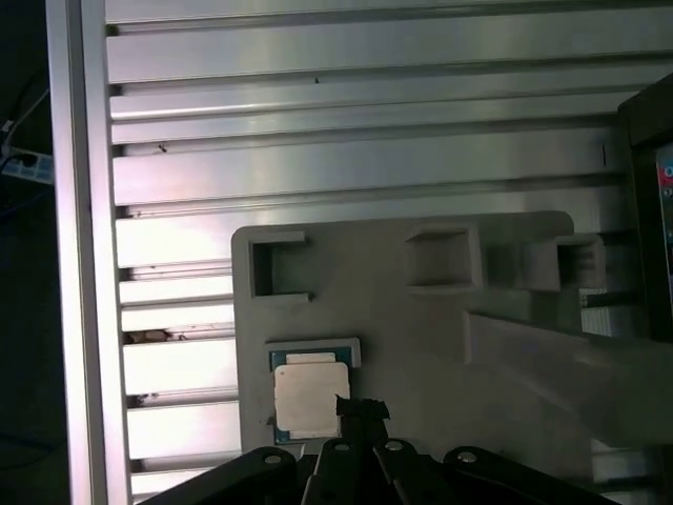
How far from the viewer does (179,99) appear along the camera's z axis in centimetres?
26.6

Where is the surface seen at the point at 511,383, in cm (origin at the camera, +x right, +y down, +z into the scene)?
(11.1, 7.8, 25.9)

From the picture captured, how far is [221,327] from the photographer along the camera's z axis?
26.3 centimetres

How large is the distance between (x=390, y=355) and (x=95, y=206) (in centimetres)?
20.8

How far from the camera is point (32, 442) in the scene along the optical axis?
3.427ft

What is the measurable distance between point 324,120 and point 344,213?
0.202 ft

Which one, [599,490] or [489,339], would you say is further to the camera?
[599,490]

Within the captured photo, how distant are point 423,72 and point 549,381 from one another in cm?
20.7

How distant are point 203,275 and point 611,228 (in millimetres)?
267

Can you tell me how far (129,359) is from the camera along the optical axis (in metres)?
0.259

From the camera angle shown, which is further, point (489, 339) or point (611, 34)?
point (611, 34)

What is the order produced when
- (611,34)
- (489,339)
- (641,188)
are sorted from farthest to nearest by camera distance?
(611,34)
(641,188)
(489,339)

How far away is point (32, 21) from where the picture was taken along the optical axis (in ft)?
3.546

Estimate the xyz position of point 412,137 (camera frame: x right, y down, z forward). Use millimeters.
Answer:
(51, -79, 270)

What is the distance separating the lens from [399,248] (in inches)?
10.23

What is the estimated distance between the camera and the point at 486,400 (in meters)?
0.258

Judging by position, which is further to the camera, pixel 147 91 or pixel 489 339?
pixel 147 91

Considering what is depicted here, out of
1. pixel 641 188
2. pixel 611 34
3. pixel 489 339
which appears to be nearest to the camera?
pixel 489 339

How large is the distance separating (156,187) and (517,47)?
25.3 centimetres

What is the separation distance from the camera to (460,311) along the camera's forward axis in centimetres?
26.0

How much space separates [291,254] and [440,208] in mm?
99

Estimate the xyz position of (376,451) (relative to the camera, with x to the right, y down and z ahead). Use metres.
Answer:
(0.012, 0.053, 0.114)

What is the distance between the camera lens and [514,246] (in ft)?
0.861
